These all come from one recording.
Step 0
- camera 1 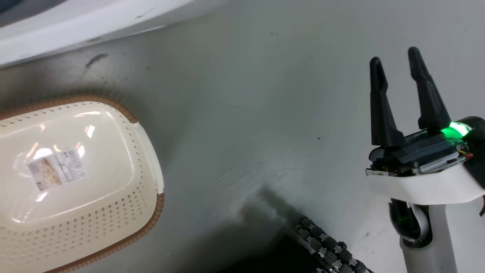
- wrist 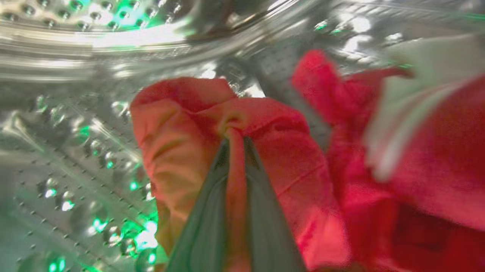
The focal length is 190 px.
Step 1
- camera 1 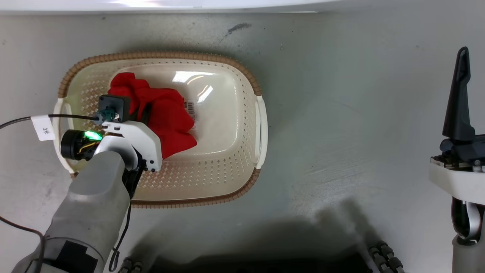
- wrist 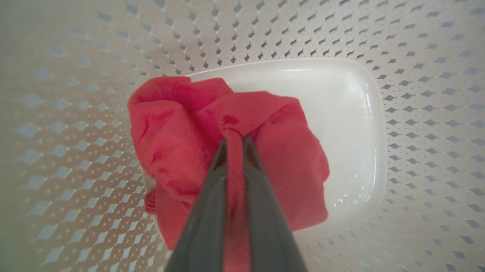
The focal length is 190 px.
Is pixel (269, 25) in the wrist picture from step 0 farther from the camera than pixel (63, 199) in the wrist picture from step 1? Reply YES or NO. YES
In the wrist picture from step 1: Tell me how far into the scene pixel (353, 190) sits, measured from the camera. roughly 8.6 in
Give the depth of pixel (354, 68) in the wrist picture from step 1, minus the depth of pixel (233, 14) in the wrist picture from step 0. -1.3 in
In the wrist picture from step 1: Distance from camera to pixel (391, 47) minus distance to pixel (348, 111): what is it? roughly -2.3 in
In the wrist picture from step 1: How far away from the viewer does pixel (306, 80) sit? roughly 8.0 in
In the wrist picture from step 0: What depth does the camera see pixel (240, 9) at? roughly 8.8 in
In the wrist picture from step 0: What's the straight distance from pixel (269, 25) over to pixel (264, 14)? roughly 0.5 in
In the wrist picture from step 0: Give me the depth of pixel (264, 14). roughly 9.0 in
